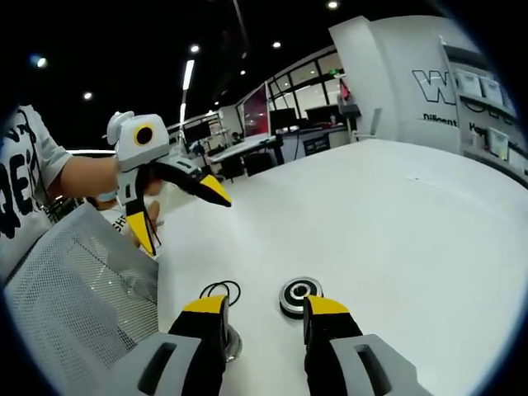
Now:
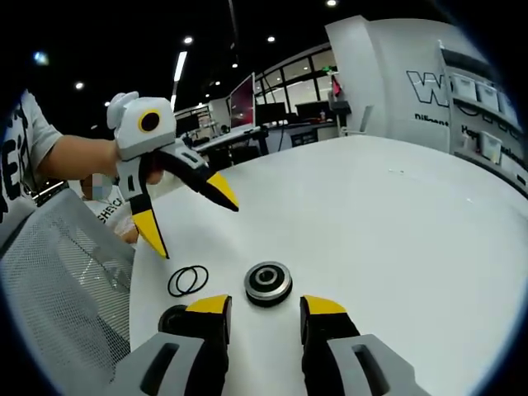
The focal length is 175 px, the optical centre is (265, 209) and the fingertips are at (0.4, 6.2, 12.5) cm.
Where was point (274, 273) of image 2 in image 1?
[307, 288]
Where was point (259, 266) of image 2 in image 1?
[293, 282]
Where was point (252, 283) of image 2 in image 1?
[286, 297]
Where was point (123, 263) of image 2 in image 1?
[140, 273]
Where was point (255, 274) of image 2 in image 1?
[289, 289]
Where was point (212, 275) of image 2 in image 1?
[244, 290]
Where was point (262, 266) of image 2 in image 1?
[296, 281]
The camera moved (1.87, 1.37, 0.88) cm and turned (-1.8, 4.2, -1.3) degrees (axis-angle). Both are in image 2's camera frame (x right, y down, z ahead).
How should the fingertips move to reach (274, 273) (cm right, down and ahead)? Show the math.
Same point in image 1: (307, 288)
Lens distortion: too large to triangulate
Estimated depth ≈ 14.7 cm
Right of the camera ≈ 0.8 cm
Down from the camera ≈ 5.6 cm
Offset = (right, down, depth) - fingertips = (0.8, 5.6, 14.7) - (0.4, 6.2, 12.5) = (0.4, -0.6, 2.2) cm
Would the fingertips close on that exact spot? no
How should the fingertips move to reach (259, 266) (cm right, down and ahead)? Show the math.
Same point in image 1: (293, 282)
Lens distortion: too large to triangulate
Estimated depth ≈ 16.0 cm
Right of the camera ≈ -0.6 cm
Down from the camera ≈ 5.4 cm
Offset = (right, down, depth) - fingertips = (-0.6, 5.4, 16.0) - (0.4, 6.2, 12.5) = (-1.0, -0.8, 3.5) cm
Would the fingertips close on that exact spot? no
